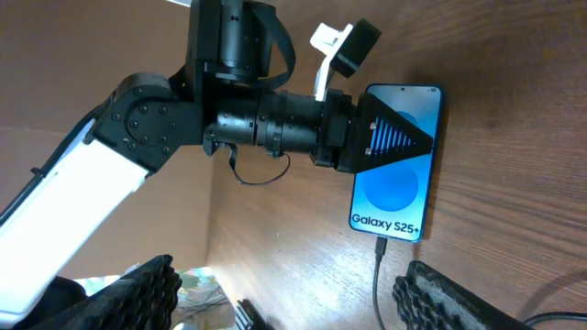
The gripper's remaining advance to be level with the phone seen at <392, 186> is 20.5 cm.
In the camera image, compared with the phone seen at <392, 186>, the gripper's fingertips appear lower.
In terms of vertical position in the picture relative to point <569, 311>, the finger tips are further up.
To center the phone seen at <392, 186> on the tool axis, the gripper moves 10.6 cm to the right and 8.1 cm down.
